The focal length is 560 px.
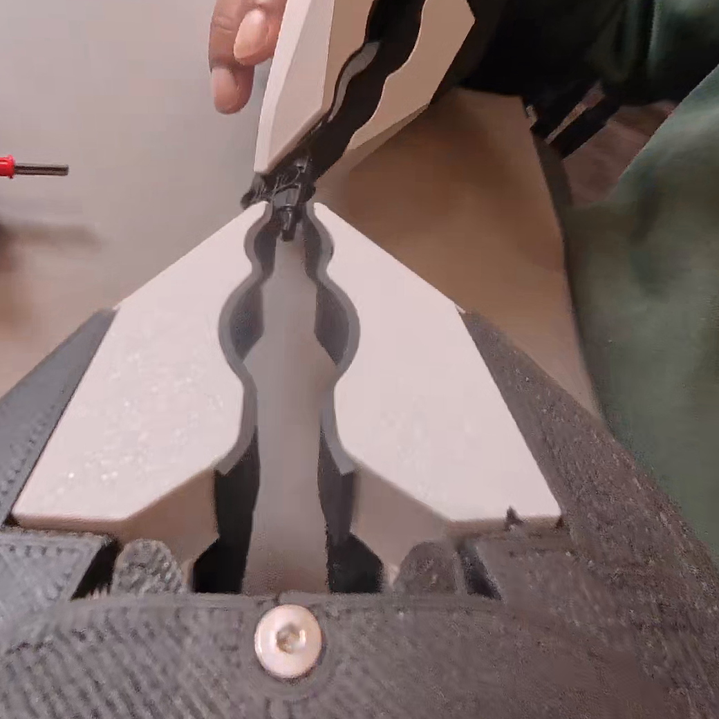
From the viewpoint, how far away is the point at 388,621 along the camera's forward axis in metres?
0.06

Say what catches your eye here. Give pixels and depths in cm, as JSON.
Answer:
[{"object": "small black pin connector", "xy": [281, 184], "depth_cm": 15.2}]

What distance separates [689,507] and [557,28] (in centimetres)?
27.0

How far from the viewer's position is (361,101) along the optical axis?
169 millimetres

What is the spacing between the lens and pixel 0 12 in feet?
0.59

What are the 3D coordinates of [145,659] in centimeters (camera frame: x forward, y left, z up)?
(5.2, 1.9, -2.6)

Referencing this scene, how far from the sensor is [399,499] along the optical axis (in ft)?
0.24

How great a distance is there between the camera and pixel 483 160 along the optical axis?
31.3 cm

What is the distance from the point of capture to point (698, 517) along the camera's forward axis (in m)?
0.24

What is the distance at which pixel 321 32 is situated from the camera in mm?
145

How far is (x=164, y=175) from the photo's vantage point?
194mm

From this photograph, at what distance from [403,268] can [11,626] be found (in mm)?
79

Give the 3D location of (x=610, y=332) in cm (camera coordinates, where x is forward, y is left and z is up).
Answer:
(27.3, -11.3, 1.6)
